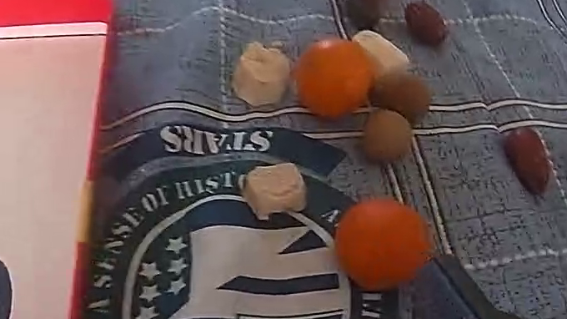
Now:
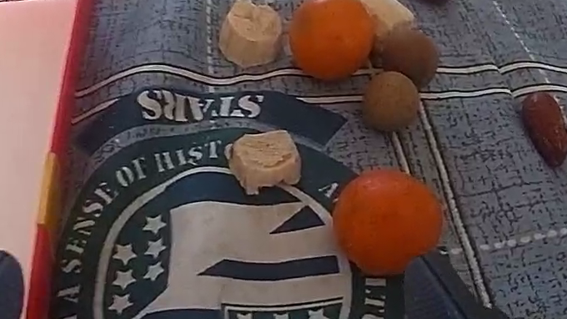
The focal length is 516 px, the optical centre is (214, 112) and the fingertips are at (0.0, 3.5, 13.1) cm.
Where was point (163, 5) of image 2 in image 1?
[182, 46]
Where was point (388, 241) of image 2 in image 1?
[383, 261]
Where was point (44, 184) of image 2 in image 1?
[80, 209]
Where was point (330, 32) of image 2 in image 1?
[332, 74]
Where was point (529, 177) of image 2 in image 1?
[511, 204]
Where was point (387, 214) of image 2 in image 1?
[382, 237]
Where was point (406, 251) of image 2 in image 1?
[399, 270]
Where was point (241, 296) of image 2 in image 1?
[253, 307]
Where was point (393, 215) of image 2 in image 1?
[388, 237]
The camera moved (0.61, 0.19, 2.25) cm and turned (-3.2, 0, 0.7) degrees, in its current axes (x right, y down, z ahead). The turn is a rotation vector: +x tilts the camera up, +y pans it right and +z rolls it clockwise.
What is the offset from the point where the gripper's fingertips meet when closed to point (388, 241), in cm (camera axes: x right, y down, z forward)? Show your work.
Match in image 1: (383, 261)
Lens distortion: too large to triangulate
Estimated depth: about 13.7 cm
Right of the camera: about 4.9 cm
Down from the camera: about 3.6 cm
Offset = (right, down, depth) - fingertips = (4.9, 3.6, 13.7) - (0.0, 3.5, 13.1) = (4.9, 0.1, 0.6) cm
Between the fingers? maybe
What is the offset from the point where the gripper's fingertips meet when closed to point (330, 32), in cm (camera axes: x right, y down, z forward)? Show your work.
Match in image 1: (332, 74)
Lens distortion: too large to triangulate
Estimated depth: about 18.6 cm
Right of the camera: about 4.3 cm
Down from the camera: about -3.0 cm
Offset = (right, down, depth) - fingertips = (4.3, -3.0, 18.6) - (0.0, 3.5, 13.1) = (4.3, -6.5, 5.5) cm
Between the fingers? no
